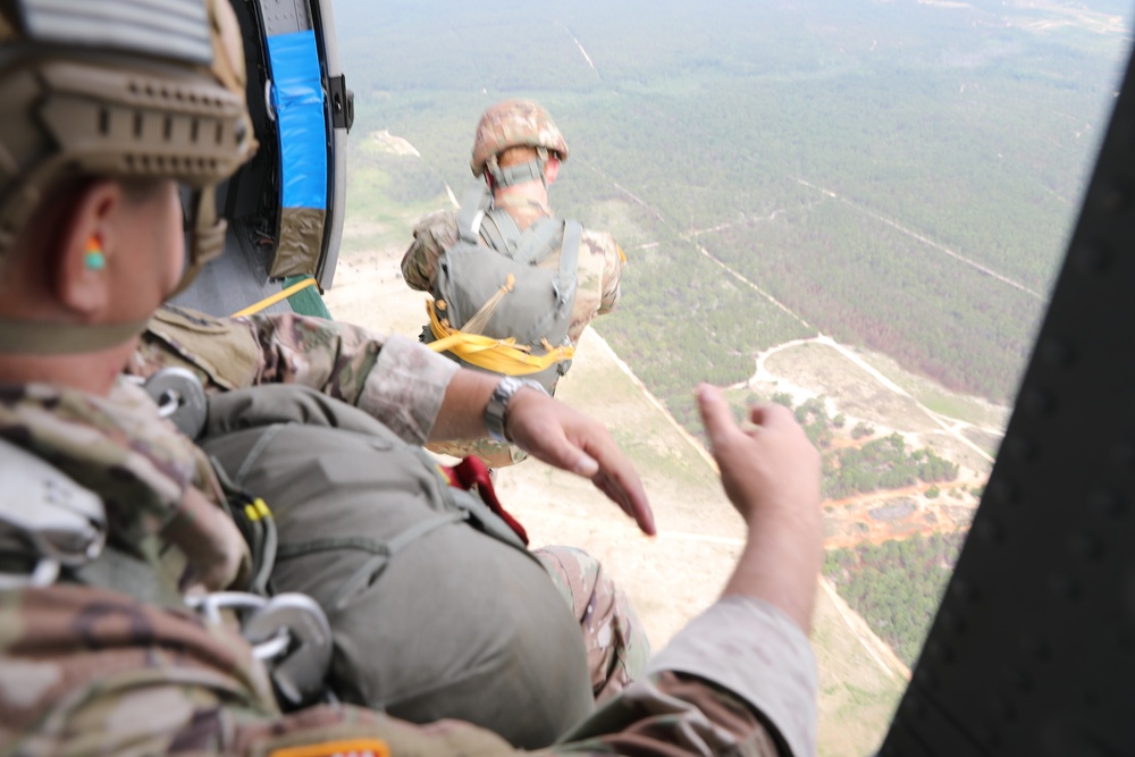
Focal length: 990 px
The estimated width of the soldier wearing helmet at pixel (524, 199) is 0.5 meters.
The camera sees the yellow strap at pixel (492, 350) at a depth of 2.5 meters.
